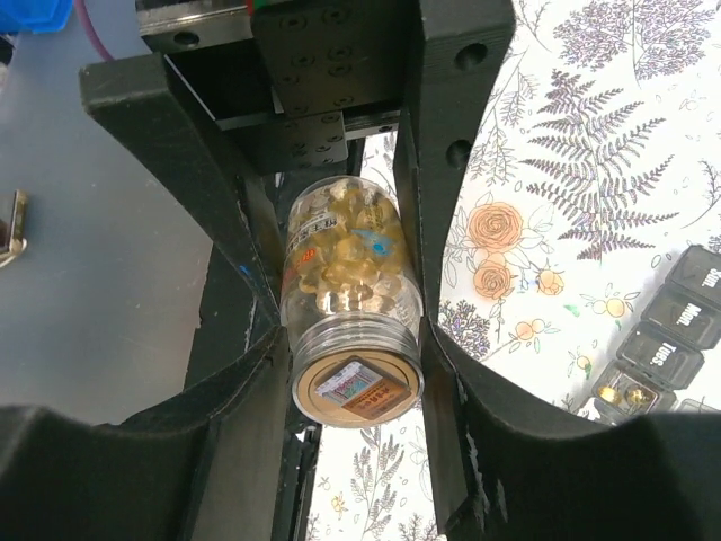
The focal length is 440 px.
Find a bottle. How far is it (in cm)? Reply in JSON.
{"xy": [352, 304], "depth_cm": 13.3}
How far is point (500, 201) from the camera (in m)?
0.34
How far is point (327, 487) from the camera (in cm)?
32.4
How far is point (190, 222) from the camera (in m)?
0.42
